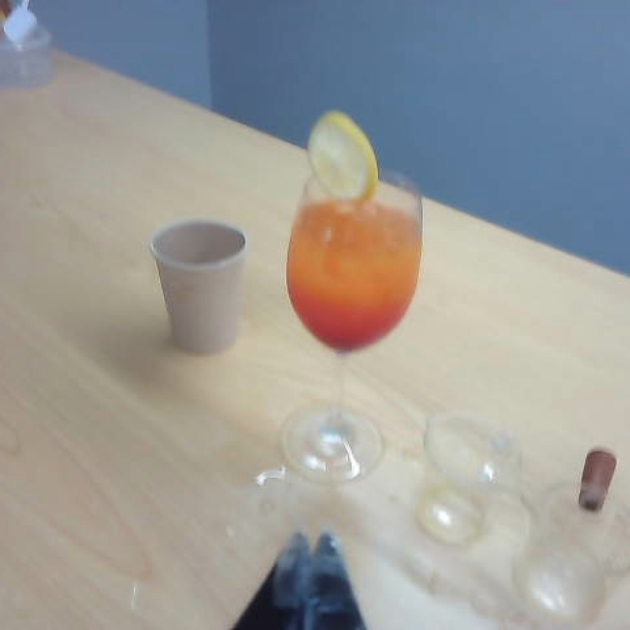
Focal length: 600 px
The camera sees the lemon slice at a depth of 33.6 cm.
